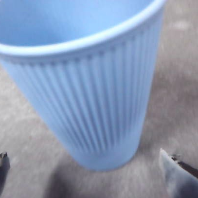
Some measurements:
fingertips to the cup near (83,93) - 0.001 metres to the left; 0.050 metres up; 0.034 metres back
